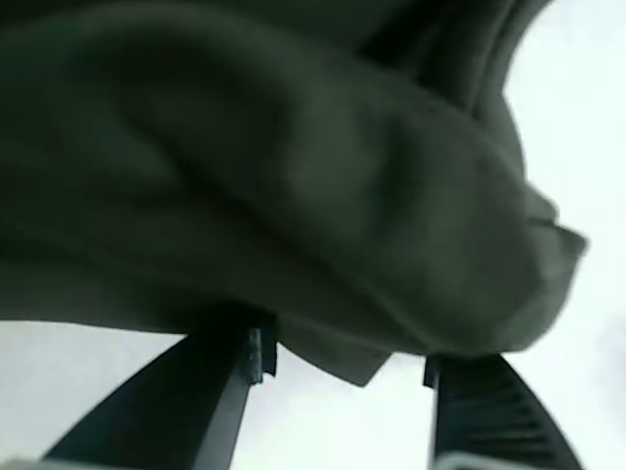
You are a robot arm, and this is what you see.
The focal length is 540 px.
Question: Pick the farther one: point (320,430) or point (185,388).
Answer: Point (320,430)

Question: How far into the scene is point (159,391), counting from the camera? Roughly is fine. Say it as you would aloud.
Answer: Ten centimetres

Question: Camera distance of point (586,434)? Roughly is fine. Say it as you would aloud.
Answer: Thirteen centimetres

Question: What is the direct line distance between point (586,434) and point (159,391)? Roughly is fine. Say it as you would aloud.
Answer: Ten centimetres

